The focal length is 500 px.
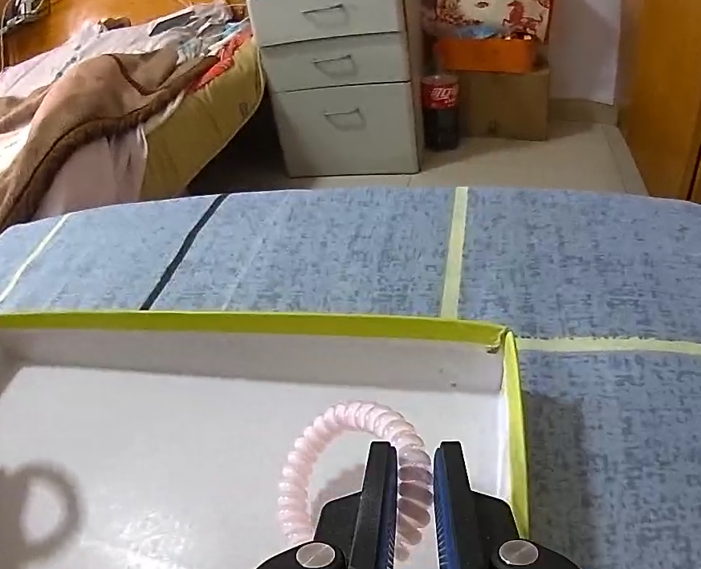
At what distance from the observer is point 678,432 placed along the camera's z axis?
0.142 metres

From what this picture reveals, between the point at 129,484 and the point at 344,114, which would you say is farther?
the point at 344,114

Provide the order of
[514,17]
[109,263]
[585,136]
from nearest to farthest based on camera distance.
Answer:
[109,263] < [514,17] < [585,136]

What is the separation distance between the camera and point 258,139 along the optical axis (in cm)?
147.0

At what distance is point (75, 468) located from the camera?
175 mm

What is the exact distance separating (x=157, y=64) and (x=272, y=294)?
46.31 inches

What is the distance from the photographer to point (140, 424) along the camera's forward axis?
188 mm

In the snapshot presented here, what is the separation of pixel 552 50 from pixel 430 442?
1.611 m

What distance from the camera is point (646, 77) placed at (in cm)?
101.3

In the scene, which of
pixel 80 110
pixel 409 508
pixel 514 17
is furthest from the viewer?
pixel 514 17

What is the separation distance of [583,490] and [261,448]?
0.371 ft

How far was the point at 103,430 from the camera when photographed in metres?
0.189

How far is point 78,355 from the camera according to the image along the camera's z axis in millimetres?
217

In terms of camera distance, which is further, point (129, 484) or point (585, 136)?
point (585, 136)

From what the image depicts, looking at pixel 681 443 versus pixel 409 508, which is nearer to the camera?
pixel 409 508

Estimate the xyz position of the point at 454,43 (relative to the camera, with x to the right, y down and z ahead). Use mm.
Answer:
(277, -697, 1277)

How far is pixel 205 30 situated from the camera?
51.49 inches

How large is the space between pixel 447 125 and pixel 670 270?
1267mm

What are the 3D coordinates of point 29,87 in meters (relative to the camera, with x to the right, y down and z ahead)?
(-1.198, -0.746, 1.439)

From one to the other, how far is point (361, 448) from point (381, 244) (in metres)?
0.117

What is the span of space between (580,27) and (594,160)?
46.8cm

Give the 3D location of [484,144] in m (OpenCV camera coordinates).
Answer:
(0.397, -0.432, 1.428)

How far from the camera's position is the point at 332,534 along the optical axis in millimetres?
83
